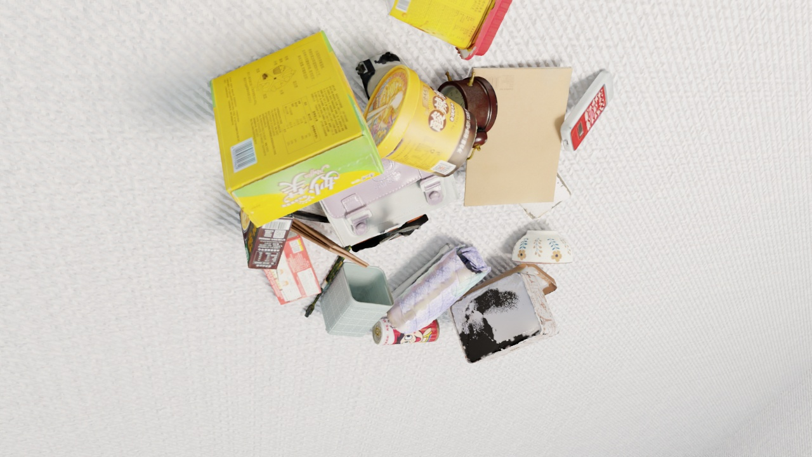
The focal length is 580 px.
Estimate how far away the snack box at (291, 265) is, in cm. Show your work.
Endpoints: (289, 232), (314, 296)
Actual size ~ 11.4 cm
Size in pixels = sqrt((314 - 289)**2 + (296 - 232)**2) = 69 px
Depth = focal length * actual size / size in pixels = 580 * 11.4 / 69 = 95.8 cm
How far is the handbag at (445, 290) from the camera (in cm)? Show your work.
Endpoints: (391, 326), (479, 252)
Actual size ~ 21.4 cm
Size in pixels = sqrt((479 - 391)**2 + (326 - 252)**2) = 115 px
Depth = focal length * actual size / size in pixels = 580 * 21.4 / 115 = 107.9 cm
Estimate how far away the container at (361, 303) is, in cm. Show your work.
Endpoints: (353, 263), (353, 336)
Actual size ~ 13.2 cm
Size in pixels = 336 - 263 = 73 px
Depth = focal length * actual size / size in pixels = 580 * 13.2 / 73 = 104.9 cm
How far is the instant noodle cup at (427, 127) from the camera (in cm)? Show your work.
Endpoints: (372, 93), (464, 162)
Actual size ~ 14.7 cm
Size in pixels = sqrt((464 - 372)**2 + (162 - 93)**2) = 115 px
Depth = focal length * actual size / size in pixels = 580 * 14.7 / 115 = 74.1 cm
